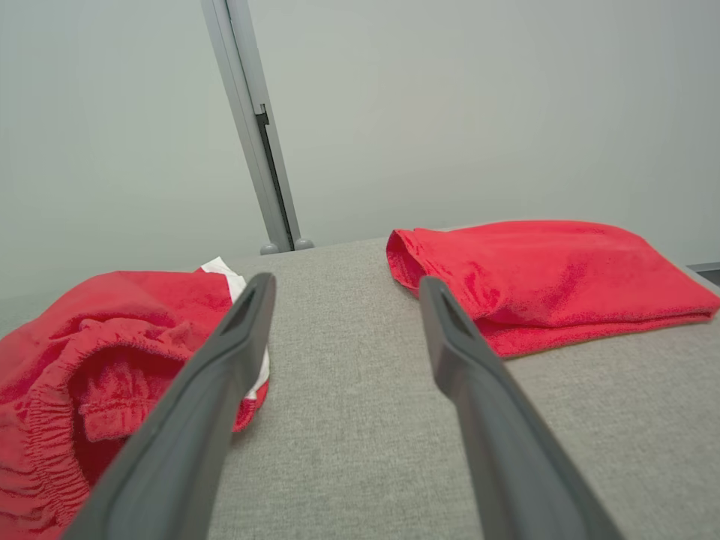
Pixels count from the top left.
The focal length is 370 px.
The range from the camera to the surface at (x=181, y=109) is 23.8 inches.
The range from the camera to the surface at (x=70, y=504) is 6.2 inches.
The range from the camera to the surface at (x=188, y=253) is 29.2 inches.
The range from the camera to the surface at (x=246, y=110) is 24.3 inches.
